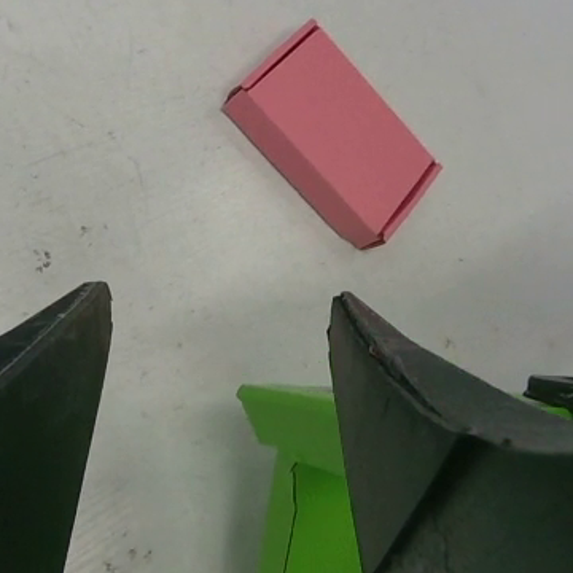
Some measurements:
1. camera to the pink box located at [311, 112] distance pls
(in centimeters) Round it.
Approximately 38 cm.
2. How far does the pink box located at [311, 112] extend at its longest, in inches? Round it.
I make the pink box located at [311, 112] about 5 in.
